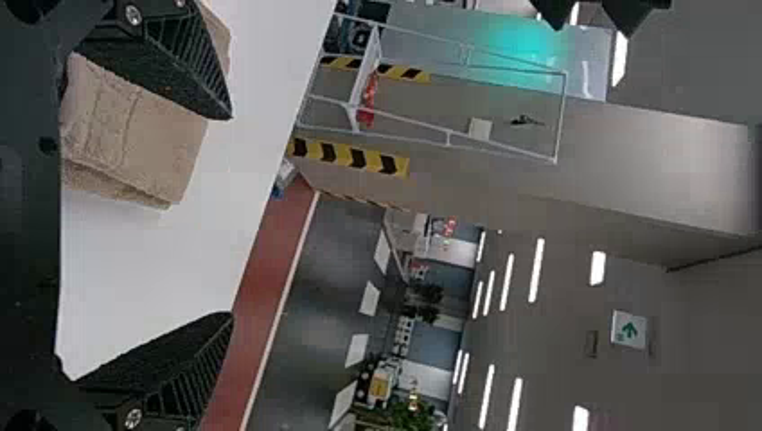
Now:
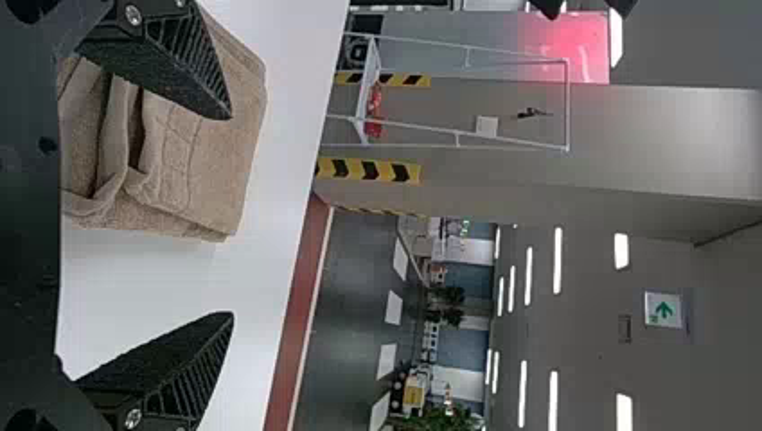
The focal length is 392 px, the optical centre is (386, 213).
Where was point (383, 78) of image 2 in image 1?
[382, 67]
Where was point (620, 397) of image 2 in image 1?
[578, 410]
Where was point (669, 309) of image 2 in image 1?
[634, 330]
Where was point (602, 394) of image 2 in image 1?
[564, 405]
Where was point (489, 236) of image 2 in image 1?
[473, 238]
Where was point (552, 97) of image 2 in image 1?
[549, 108]
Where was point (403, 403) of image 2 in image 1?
[368, 393]
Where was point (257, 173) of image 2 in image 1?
[218, 144]
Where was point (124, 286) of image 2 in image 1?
hidden
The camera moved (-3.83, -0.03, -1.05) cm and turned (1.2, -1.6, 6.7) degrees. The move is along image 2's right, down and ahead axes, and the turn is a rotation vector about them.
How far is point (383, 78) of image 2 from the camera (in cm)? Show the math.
In image 1: (382, 67)
Lens distortion: small
Without the rotation = (382, 67) rotated by (-1.2, 1.6, -6.7) degrees = (377, 77)
Parallax in x = 377 - 383 = -6 px, too small to triangulate
Depth ≈ 254.9 cm
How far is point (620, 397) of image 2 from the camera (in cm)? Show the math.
In image 1: (578, 410)
Lens distortion: small
Without the rotation = (578, 410) rotated by (-1.2, 1.6, -6.7) degrees = (617, 398)
Parallax in x = 617 - 620 = -3 px, too small to triangulate
Depth ≈ 355.1 cm
